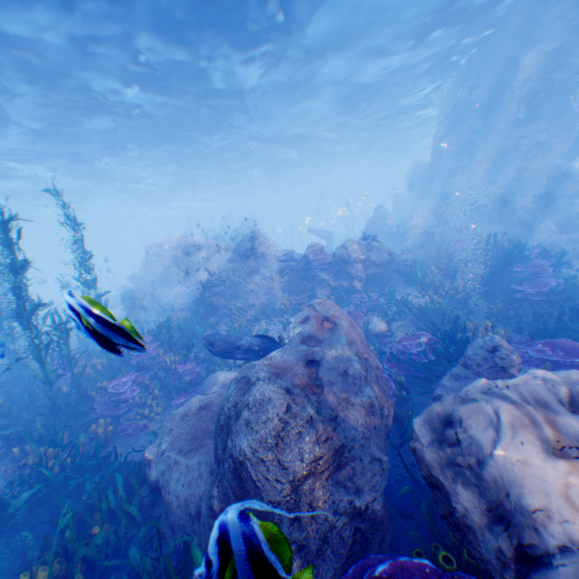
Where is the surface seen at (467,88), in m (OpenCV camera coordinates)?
(11.36, -12.86, 18.50)

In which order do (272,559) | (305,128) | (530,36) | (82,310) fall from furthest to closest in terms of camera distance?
1. (305,128)
2. (530,36)
3. (82,310)
4. (272,559)

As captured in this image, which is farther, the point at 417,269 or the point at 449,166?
the point at 449,166

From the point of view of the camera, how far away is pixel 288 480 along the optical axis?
3488 millimetres

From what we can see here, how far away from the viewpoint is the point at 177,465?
5.34 metres

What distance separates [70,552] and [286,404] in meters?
3.85

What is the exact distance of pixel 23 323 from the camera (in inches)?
290

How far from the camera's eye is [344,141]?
3117cm

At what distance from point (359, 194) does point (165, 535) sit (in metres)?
58.7

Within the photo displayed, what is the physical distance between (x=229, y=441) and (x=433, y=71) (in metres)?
24.4

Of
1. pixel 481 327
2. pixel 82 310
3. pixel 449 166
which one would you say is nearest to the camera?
pixel 82 310

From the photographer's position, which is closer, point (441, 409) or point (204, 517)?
point (441, 409)

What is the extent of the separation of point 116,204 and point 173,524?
149 ft

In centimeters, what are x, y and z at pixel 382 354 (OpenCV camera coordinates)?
(308, 215, 961)

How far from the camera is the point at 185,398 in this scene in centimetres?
891

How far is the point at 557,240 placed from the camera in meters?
15.1

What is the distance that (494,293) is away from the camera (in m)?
9.47

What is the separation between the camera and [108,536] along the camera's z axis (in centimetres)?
458

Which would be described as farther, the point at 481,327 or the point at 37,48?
the point at 37,48

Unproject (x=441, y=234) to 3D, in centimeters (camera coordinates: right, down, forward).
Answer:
(1016, -367, 1941)

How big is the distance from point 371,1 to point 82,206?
135 feet

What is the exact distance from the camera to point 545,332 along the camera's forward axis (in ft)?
25.0

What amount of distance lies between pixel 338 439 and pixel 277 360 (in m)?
1.84
